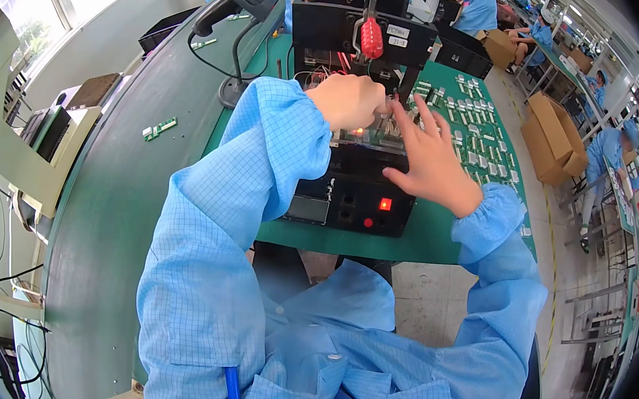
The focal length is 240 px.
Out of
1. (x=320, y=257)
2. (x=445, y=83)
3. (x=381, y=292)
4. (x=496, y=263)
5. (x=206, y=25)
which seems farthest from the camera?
(x=320, y=257)

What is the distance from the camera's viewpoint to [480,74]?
1.29 meters

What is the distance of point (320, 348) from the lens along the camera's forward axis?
0.995 feet

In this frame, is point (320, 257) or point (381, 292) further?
point (320, 257)

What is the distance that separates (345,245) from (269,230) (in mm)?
135

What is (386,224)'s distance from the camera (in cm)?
40.9

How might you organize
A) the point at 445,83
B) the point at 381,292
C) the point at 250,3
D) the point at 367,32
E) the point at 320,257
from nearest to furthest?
the point at 367,32, the point at 250,3, the point at 381,292, the point at 445,83, the point at 320,257

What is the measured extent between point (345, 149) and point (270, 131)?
7.82 inches

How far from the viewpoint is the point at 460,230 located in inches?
10.39

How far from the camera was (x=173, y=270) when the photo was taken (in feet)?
0.60

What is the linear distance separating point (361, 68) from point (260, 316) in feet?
1.09

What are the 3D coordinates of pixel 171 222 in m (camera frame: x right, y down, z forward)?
(-0.137, 0.022, 0.193)

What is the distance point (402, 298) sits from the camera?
3.562ft

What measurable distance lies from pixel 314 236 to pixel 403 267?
0.93 metres

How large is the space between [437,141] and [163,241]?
349 millimetres

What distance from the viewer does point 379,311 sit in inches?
21.12

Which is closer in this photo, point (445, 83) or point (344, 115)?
point (344, 115)

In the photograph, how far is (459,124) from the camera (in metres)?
0.55

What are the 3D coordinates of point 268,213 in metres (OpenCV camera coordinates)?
(-0.057, 0.016, 0.267)

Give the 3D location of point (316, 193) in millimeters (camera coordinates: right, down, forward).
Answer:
(-4, -10, 384)

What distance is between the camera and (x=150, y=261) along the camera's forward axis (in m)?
0.19

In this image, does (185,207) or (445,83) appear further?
(445,83)

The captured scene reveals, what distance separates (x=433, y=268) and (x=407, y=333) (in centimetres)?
37.7
